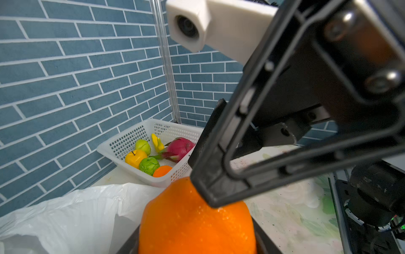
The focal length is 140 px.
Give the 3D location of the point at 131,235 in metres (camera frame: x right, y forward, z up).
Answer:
(-0.034, 0.074, -0.047)

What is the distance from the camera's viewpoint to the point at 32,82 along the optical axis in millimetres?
378

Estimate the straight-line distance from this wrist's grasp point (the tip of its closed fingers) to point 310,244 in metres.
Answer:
0.366

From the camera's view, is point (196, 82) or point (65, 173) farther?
point (196, 82)

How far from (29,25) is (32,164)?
13.43 inches

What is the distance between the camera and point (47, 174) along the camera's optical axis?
1.425ft

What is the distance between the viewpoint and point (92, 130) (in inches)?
20.43

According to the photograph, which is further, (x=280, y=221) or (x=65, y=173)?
(x=65, y=173)

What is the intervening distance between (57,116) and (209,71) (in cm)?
59.2

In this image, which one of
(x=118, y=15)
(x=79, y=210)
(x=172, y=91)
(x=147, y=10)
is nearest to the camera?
(x=79, y=210)

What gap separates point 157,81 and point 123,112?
246 mm

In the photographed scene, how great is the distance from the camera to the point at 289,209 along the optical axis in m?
0.372

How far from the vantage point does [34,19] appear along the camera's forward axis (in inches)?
14.31

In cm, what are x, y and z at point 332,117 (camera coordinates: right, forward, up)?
(6.2, 6.4, 0.9)

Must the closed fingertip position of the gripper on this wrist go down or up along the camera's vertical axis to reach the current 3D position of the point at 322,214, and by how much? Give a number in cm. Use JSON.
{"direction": "down", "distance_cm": 12.6}

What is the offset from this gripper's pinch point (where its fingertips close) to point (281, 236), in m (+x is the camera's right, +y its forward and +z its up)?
(0.195, 0.230, -0.158)

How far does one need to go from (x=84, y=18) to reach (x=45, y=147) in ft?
1.278

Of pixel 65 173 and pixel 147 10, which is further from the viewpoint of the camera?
pixel 147 10

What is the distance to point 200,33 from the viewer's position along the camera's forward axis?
0.091m

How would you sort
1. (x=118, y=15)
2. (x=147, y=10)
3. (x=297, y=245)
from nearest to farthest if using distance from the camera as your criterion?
(x=297, y=245) → (x=118, y=15) → (x=147, y=10)

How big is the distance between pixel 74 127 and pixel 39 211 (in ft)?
1.416

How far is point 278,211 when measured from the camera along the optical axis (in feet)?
1.222

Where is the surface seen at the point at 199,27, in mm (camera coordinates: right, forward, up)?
(1, 88, 64)

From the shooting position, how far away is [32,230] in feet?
0.410

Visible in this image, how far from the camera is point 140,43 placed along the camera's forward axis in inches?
24.57

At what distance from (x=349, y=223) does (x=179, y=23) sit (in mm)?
502

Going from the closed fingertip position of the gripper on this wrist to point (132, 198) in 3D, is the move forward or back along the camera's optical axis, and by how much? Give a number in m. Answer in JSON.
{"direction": "forward", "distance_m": 0.096}
